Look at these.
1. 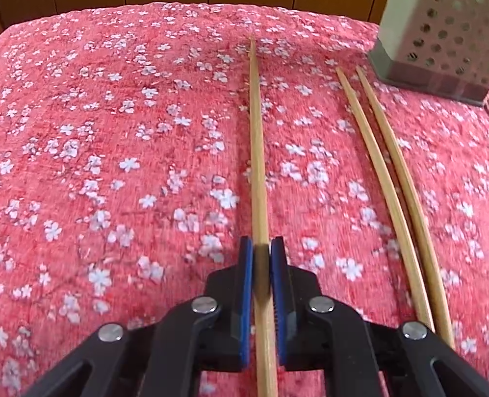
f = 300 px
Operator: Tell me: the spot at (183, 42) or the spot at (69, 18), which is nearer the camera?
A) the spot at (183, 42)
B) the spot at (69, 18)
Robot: A)
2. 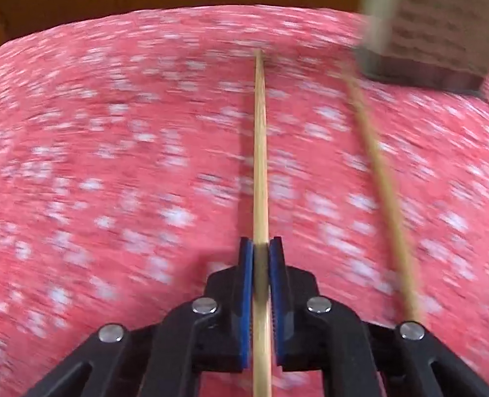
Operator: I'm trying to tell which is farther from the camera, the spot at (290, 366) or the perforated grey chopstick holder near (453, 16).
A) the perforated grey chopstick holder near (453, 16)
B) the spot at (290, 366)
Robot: A)
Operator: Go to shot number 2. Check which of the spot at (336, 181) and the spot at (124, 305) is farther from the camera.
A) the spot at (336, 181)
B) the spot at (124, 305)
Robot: A)
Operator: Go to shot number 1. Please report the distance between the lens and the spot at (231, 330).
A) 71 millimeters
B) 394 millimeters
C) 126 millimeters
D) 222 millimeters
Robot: A)
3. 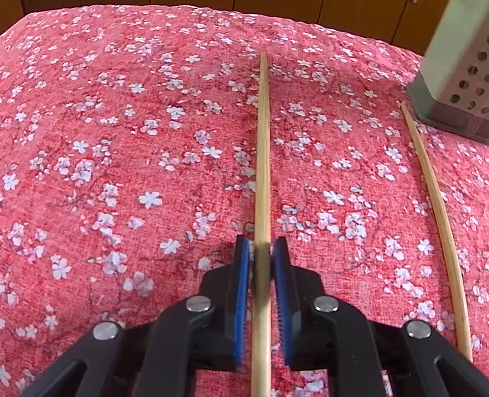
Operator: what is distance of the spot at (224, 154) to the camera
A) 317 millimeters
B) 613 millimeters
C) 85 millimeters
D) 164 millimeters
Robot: D)
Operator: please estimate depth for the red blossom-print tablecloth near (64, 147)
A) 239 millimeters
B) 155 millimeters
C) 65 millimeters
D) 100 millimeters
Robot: B)
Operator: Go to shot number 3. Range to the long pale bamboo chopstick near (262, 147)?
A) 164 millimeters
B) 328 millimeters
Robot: A)
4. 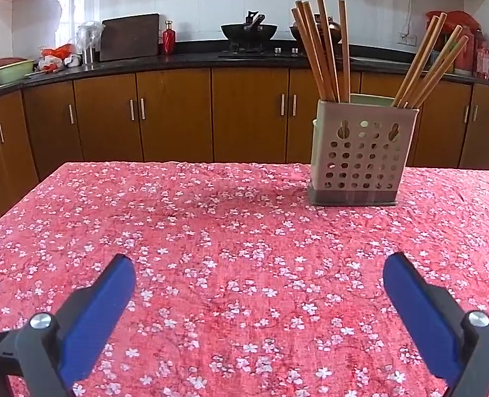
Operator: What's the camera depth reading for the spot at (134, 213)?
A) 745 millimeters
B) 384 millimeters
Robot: B)
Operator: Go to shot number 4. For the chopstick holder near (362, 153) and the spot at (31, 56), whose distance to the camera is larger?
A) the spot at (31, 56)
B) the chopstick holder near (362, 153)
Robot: A)
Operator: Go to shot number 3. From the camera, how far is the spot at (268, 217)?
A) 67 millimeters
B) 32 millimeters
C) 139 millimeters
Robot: C)
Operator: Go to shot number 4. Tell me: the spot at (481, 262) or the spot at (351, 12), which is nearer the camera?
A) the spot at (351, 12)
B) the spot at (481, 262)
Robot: B)
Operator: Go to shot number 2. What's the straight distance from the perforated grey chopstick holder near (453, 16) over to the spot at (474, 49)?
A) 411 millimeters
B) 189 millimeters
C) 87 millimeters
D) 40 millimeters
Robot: D)
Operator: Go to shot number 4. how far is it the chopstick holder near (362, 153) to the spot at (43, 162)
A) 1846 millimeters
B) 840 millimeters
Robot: A)
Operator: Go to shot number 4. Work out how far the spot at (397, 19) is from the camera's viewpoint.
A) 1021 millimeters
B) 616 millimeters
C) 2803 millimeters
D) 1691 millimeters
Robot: D)
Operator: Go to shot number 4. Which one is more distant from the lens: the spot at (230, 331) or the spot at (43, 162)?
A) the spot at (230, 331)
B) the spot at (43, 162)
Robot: B)
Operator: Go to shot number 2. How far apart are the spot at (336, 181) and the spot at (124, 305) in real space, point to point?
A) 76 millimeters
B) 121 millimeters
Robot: B)
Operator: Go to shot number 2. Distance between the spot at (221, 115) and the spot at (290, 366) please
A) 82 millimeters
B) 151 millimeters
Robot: B)
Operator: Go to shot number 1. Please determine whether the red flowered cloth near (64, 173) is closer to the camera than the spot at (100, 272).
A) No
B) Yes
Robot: A)
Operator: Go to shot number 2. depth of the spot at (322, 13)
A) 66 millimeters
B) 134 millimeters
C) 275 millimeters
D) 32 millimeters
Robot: C)
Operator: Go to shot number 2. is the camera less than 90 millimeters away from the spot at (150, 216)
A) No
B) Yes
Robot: A)
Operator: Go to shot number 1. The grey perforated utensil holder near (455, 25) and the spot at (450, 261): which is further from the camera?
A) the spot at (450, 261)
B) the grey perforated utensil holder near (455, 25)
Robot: B)
